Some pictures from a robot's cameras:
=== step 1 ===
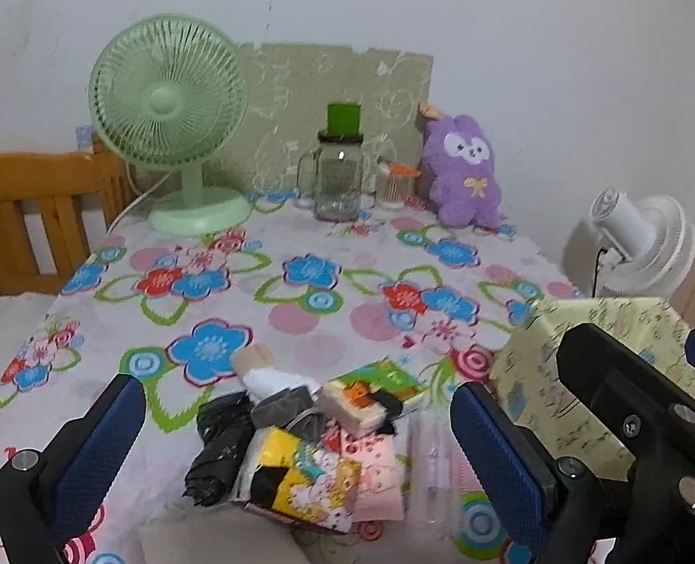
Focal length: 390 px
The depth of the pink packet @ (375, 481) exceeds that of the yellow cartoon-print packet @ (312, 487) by 0.040m.
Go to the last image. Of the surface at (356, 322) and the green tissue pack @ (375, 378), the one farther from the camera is the surface at (356, 322).
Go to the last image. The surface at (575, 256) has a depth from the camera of 0.929m.
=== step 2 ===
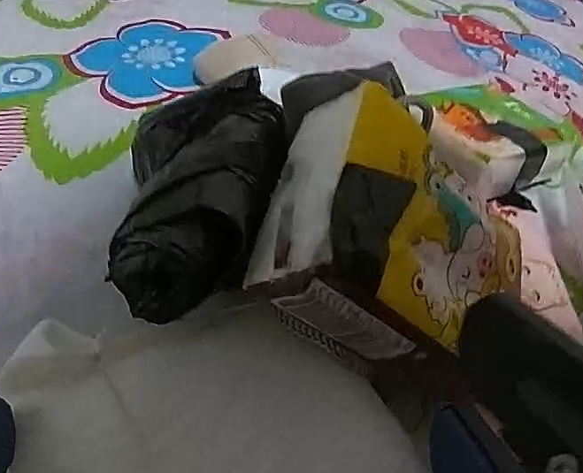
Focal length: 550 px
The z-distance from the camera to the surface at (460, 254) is 0.123m.
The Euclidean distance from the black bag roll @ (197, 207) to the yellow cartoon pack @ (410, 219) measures 0.044m.
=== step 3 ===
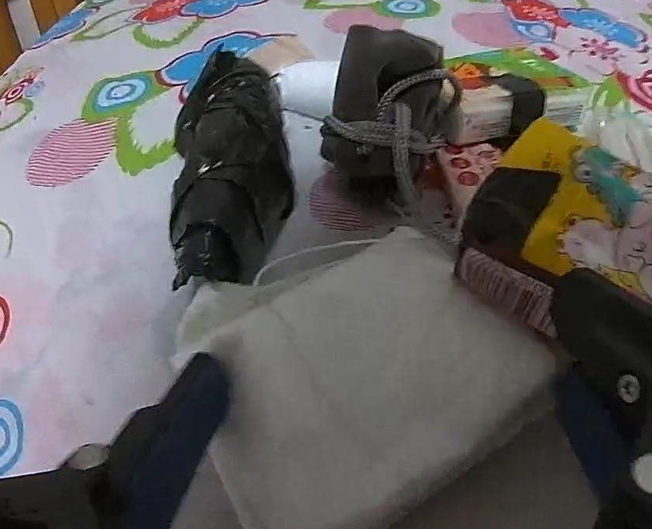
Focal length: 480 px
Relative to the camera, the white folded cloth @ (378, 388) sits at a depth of 0.111m.
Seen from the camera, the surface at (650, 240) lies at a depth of 0.096m.
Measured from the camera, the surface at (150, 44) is 0.298m away.
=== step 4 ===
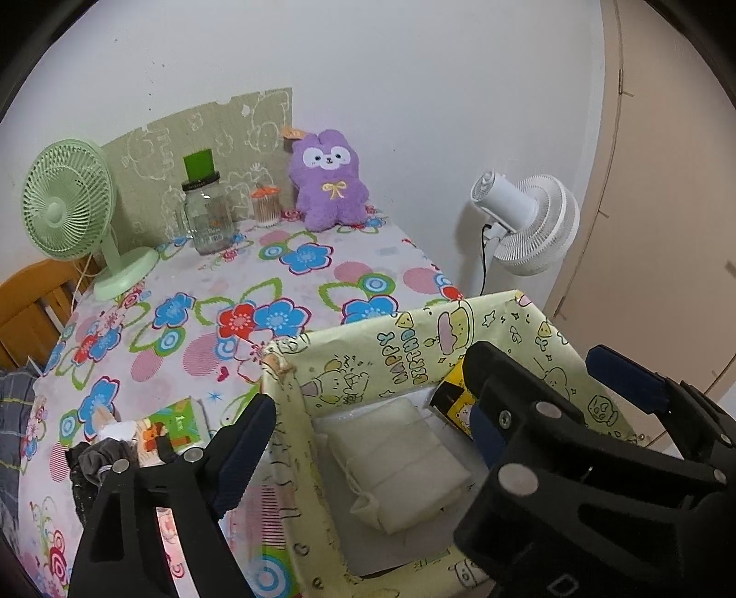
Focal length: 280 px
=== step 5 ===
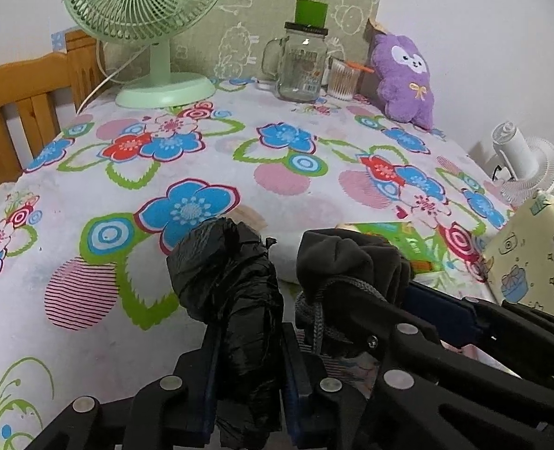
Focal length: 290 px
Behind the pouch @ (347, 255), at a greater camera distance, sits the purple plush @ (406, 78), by 0.358m.
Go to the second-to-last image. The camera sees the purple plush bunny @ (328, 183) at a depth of 0.461m.
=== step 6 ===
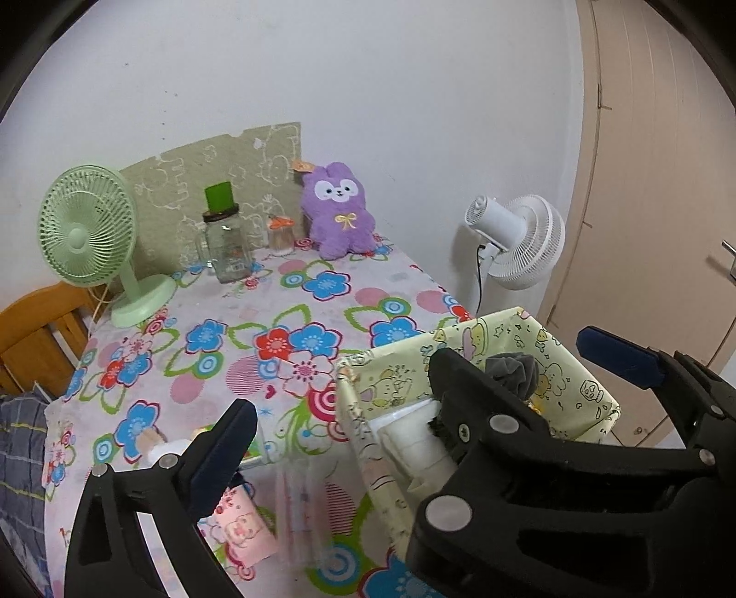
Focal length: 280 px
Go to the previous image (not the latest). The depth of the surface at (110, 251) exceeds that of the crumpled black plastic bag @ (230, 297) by 0.077m.
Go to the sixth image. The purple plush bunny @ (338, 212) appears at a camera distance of 0.527m.
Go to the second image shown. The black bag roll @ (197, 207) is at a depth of 0.111m.
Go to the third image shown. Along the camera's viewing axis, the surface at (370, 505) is 0.098m out.
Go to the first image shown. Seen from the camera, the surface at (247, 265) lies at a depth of 0.498m.
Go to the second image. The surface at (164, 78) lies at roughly 0.243m from the camera.
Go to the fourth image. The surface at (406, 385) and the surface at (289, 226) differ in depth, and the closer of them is the surface at (406, 385).
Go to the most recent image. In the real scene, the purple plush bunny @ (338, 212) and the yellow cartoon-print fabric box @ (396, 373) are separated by 0.399m, point to point.
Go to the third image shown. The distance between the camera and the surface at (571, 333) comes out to 0.087m.
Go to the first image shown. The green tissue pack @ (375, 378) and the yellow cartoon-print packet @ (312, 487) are 0.123m apart.
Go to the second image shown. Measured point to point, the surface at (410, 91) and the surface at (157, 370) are 0.203m apart.
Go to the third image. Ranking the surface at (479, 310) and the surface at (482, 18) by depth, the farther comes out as the surface at (482, 18).
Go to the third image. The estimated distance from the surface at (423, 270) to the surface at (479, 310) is 0.019m.
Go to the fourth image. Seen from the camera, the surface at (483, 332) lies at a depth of 0.211m.
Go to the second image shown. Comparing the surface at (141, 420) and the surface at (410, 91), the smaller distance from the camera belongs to the surface at (141, 420).
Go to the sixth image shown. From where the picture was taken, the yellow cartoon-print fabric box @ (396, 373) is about 0.236m away.
